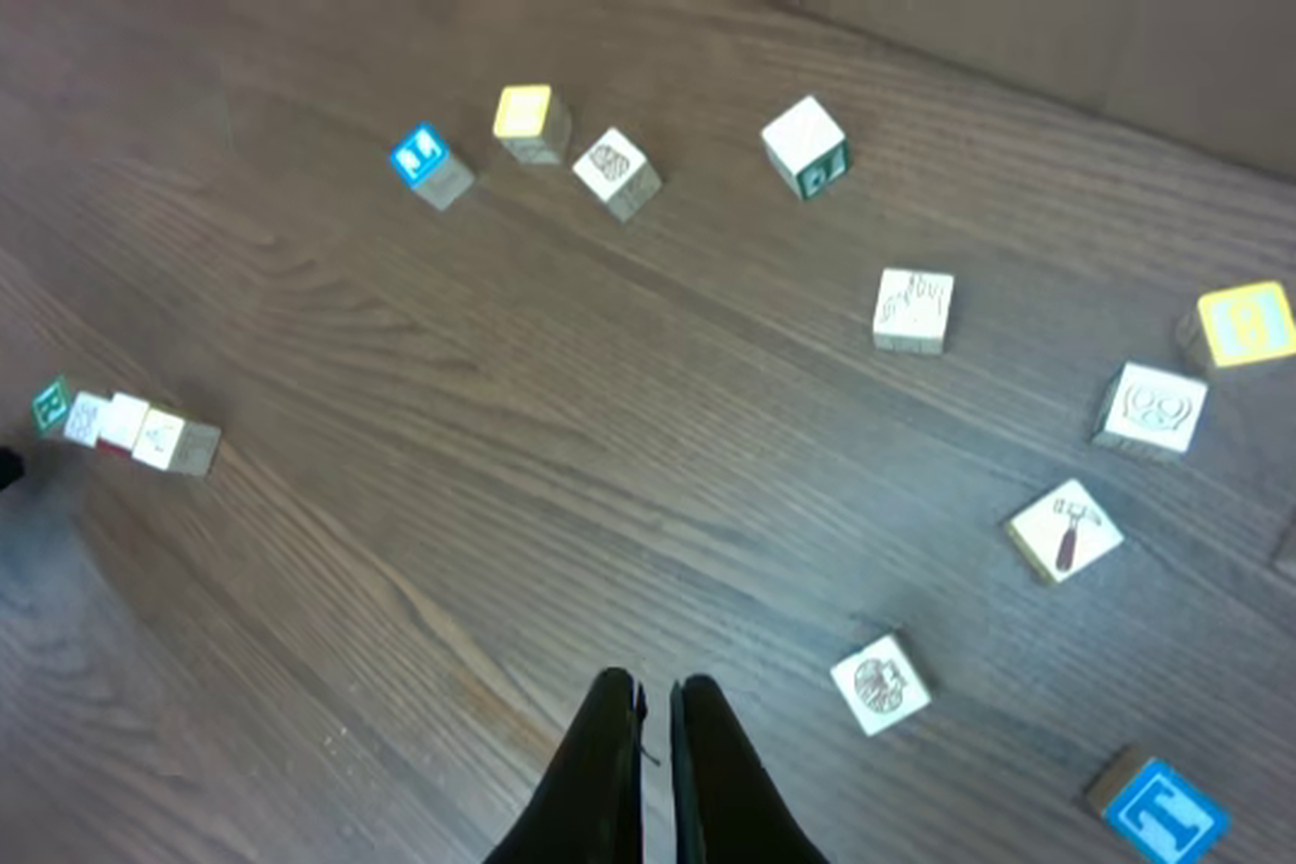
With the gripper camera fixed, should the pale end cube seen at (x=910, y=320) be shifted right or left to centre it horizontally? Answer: Left.
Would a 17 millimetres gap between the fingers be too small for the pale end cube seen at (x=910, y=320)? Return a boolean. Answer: True
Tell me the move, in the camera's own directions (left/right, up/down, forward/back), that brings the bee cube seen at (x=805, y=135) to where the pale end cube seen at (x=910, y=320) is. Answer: Right 40 millimetres, down 92 millimetres, back 32 millimetres.
